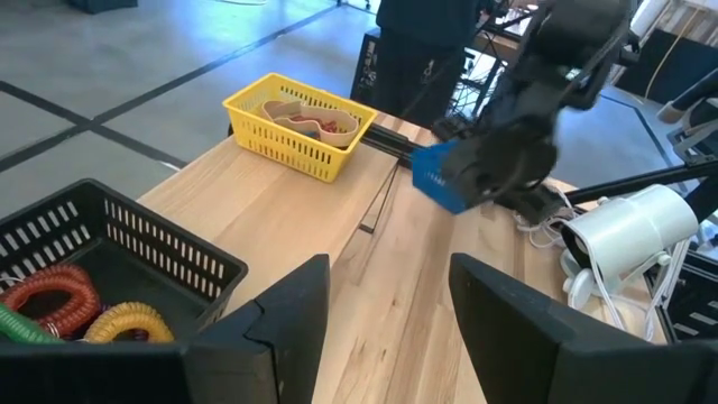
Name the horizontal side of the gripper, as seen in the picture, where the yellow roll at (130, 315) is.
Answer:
left
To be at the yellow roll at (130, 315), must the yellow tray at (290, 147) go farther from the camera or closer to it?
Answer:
closer
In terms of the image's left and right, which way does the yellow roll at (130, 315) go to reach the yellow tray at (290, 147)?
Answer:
right
